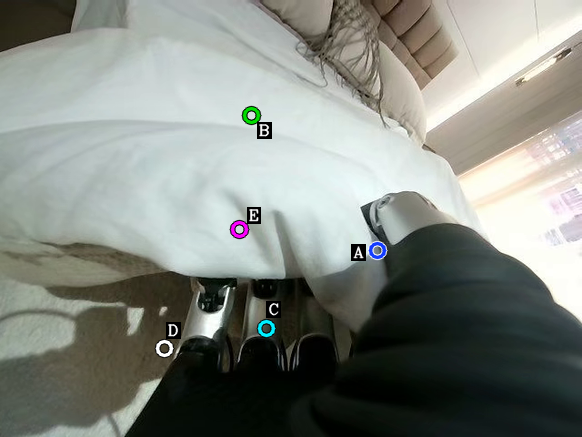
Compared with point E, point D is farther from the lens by 156 millimetres.
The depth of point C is 99 millimetres.
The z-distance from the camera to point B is 389 millimetres.
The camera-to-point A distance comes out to 81 millimetres.
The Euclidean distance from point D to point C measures 186 millimetres.
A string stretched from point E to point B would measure 342 millimetres.
